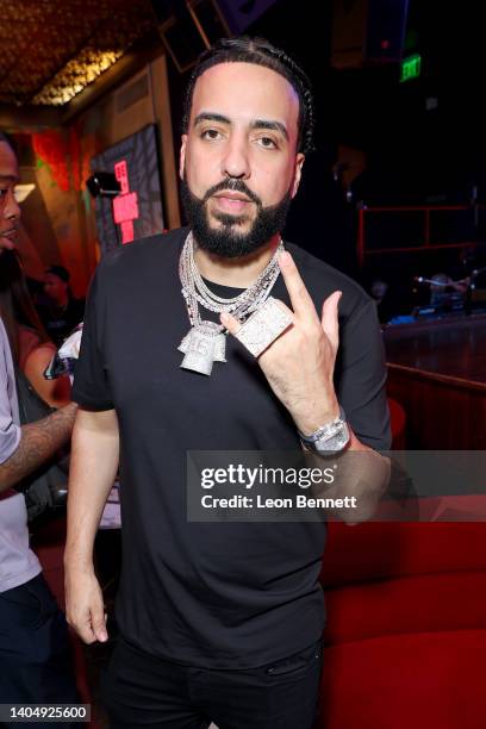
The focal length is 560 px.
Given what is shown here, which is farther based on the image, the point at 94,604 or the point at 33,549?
the point at 33,549

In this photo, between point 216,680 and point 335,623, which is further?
point 335,623

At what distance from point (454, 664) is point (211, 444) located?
4.11 ft

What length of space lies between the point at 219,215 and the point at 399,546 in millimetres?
1347

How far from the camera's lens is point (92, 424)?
1.30 metres

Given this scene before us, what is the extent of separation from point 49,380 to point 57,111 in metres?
9.59

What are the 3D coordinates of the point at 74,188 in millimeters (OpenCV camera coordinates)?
(-3016, -3144, 10062)

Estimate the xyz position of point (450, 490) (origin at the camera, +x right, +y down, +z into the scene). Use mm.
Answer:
(1562, 945, 4227)

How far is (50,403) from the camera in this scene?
6.72 feet

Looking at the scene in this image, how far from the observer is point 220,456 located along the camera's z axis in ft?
3.70

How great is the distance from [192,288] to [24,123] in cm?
1020

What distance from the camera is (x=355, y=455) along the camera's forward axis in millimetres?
1052

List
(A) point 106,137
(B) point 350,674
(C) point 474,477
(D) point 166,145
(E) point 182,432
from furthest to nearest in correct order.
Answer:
(A) point 106,137, (D) point 166,145, (C) point 474,477, (B) point 350,674, (E) point 182,432

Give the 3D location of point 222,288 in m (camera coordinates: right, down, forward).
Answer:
(-0.04, -0.16, 1.21)

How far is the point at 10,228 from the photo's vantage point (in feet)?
6.10

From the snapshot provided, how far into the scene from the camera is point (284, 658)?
1.15 meters

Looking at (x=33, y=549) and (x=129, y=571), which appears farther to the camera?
(x=33, y=549)

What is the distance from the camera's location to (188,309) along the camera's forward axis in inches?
46.5

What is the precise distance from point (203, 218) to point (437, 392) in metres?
3.59

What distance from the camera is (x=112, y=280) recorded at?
49.2 inches

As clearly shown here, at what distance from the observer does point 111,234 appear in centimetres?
847

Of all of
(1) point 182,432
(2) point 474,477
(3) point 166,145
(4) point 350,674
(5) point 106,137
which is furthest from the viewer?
(5) point 106,137

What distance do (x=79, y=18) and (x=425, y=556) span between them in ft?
22.5
